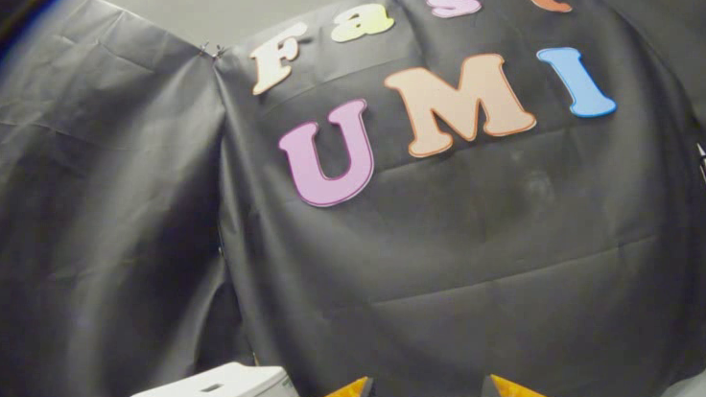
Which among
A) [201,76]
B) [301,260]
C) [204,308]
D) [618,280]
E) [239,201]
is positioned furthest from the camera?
[201,76]

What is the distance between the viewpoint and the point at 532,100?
68.4cm

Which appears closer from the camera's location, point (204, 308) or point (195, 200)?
point (204, 308)

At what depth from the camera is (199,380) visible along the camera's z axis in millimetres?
490

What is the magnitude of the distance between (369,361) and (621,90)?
1.110m

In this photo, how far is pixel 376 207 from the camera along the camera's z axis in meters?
0.785

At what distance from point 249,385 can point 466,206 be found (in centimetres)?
64.7

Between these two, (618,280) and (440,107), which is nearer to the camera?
(618,280)

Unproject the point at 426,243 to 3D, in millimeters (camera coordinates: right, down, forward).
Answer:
(171, 119, 704)

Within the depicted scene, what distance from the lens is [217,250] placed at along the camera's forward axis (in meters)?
0.870

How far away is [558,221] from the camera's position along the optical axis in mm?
580

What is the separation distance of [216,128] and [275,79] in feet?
1.007

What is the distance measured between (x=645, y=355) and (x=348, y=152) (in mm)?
1011

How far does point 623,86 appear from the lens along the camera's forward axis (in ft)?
1.869

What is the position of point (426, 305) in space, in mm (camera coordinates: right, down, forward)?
(163, 283, 660)

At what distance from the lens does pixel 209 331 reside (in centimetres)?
67.8

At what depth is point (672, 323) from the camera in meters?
0.369

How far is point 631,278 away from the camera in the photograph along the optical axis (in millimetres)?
461

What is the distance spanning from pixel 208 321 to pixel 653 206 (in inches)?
46.45

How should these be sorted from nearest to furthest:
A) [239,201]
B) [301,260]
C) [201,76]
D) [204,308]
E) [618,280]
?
[618,280], [204,308], [301,260], [239,201], [201,76]

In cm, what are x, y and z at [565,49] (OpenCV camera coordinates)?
(59.2, -57.4, 68.0)

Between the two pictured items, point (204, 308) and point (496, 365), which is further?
point (204, 308)

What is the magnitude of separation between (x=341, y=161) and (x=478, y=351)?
66.7cm
